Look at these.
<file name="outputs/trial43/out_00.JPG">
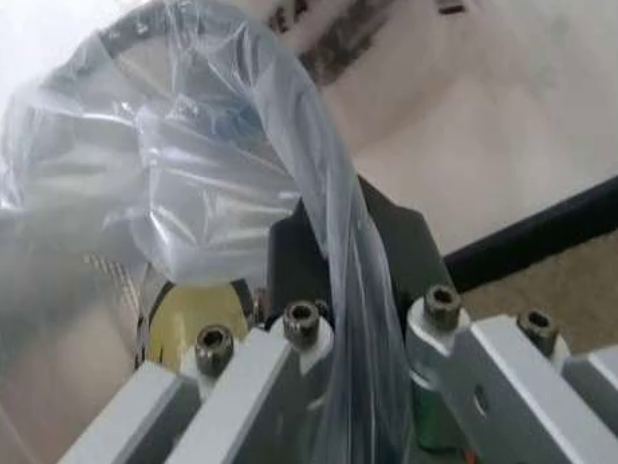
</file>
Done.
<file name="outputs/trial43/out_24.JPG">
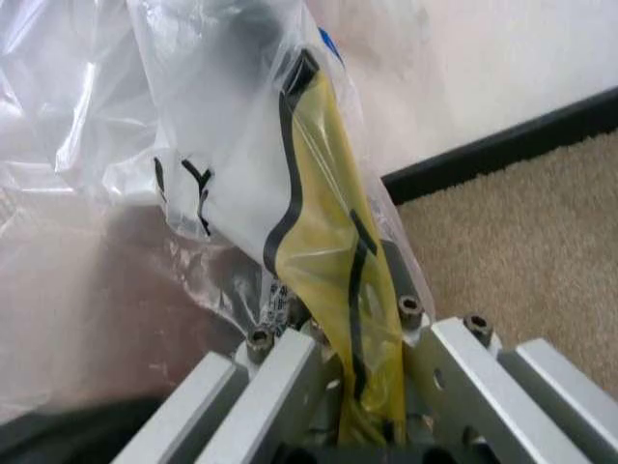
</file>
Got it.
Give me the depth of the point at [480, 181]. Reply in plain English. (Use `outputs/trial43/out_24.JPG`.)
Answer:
The distance between the lens and the point at [480, 181] is 43.7cm.
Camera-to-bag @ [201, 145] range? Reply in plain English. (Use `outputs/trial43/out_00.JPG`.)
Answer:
The bag @ [201, 145] is at a depth of 15.4cm.
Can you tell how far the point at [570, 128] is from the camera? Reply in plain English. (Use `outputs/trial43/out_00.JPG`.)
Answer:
From where the picture was taken, the point at [570, 128] is about 40.5cm away.
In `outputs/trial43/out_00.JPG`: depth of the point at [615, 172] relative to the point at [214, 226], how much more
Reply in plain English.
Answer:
The point at [615, 172] is more remote from the camera than the point at [214, 226] by 26.9cm.
